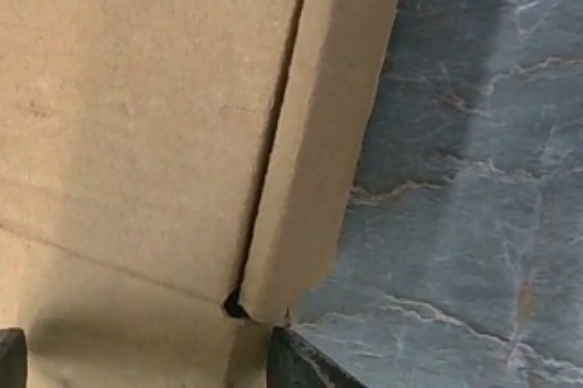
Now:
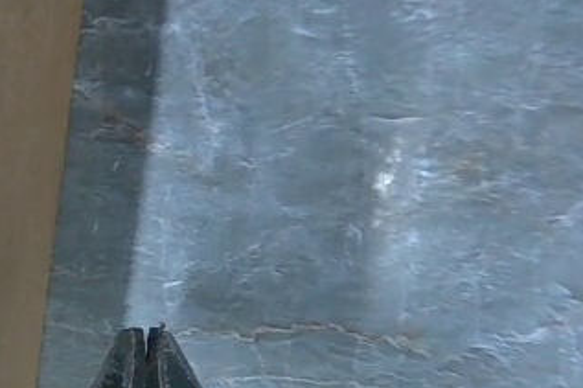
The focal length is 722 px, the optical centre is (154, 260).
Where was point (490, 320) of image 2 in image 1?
out of view
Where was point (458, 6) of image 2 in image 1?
out of view
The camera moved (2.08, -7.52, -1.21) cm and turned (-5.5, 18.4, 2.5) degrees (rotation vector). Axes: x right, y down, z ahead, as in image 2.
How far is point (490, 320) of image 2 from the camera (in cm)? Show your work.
In image 1: out of view, so can't triangulate
Depth by eye ≈ 15.8 cm
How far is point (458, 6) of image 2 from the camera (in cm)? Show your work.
In image 1: out of view, so can't triangulate
Depth by eye ≈ 14.2 cm
